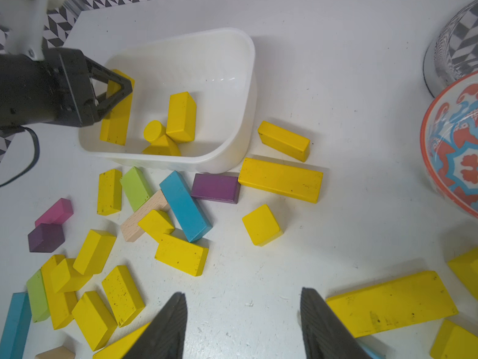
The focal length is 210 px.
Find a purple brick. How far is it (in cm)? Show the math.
Location: (218, 188)
Opposite edges: (193, 184), (239, 190)
Span in the image = √((239 - 193)² + (190 - 184)²) = 46 px
Real span ≈ 5.9 cm
Depth = focal length × real span / span in the image = 210 × 5.9 / 46 = 26.9 cm
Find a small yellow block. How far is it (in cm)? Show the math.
Location: (93, 318)
Opposite edges: (81, 297), (107, 342)
Span in the image = √((107 - 81)² + (342 - 297)²) = 52 px
Real span ≈ 6.3 cm
Depth = focal length × real span / span in the image = 210 × 6.3 / 52 = 25.4 cm
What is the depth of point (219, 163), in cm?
22.7
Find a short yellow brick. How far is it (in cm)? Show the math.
Location: (122, 293)
Opposite edges: (111, 271), (133, 319)
Span in the image = √((133 - 111)² + (319 - 271)²) = 53 px
Real span ≈ 6.2 cm
Depth = focal length × real span / span in the image = 210 × 6.2 / 53 = 24.6 cm
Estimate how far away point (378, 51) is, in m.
0.26
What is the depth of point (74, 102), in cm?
20.1
